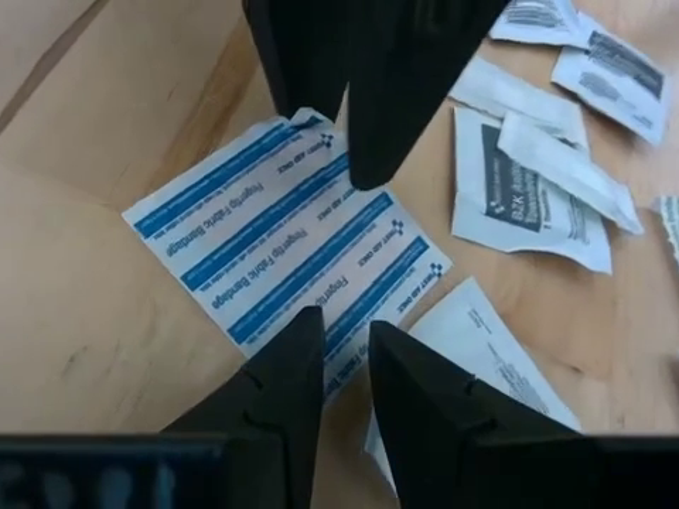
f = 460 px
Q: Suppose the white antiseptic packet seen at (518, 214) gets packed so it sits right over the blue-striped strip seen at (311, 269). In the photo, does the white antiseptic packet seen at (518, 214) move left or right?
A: left
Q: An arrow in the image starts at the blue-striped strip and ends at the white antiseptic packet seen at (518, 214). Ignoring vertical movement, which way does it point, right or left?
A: right
